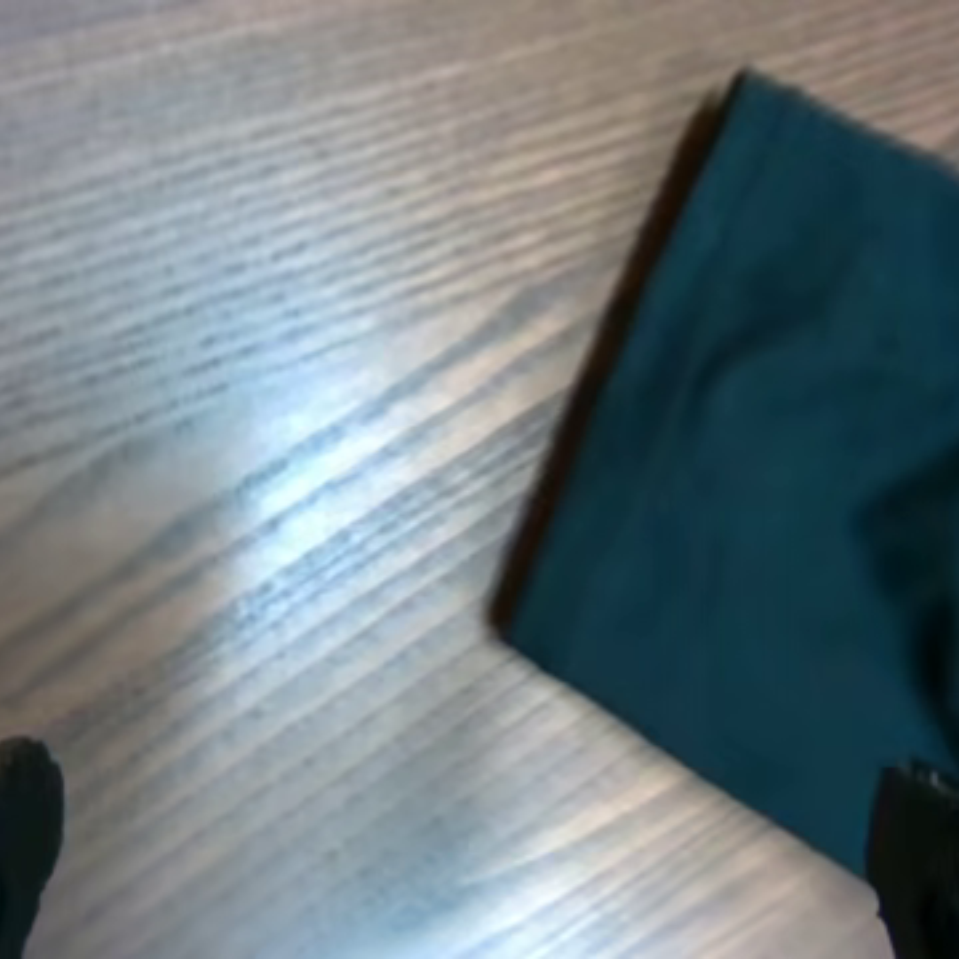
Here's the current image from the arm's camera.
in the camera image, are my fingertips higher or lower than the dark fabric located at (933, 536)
lower
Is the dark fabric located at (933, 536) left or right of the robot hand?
right
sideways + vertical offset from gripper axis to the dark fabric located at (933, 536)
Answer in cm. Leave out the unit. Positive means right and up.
12.9, -4.7
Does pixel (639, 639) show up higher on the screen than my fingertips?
yes
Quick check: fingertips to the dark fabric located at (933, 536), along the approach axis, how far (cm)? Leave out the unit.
13.8
